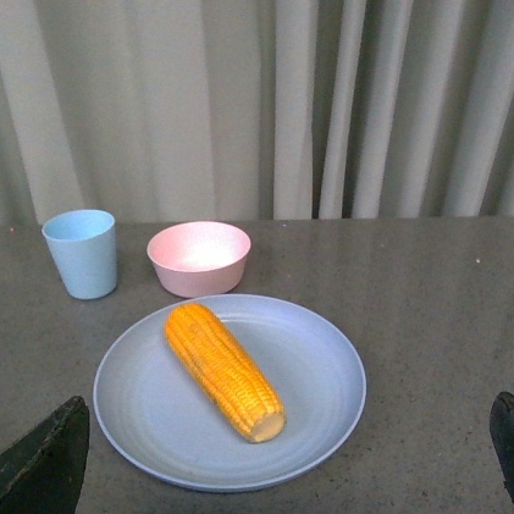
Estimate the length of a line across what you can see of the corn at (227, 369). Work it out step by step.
Actual size ≈ 4.5 cm
Edge pixels: (203, 390), (246, 354)
Size in the image = √((246 − 203)² + (390 − 354)²) = 56 px
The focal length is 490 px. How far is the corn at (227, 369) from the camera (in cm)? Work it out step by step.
Depth = focal length × actual size ÷ size in the image = 490 × 4.5 ÷ 56 = 39.4 cm
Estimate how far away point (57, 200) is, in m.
0.705
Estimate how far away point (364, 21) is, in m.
0.581
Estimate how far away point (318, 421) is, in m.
0.387
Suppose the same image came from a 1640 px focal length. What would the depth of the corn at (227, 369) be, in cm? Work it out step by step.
Depth = focal length × actual size ÷ size in the image = 1640 × 4.5 ÷ 56 = 131.8 cm
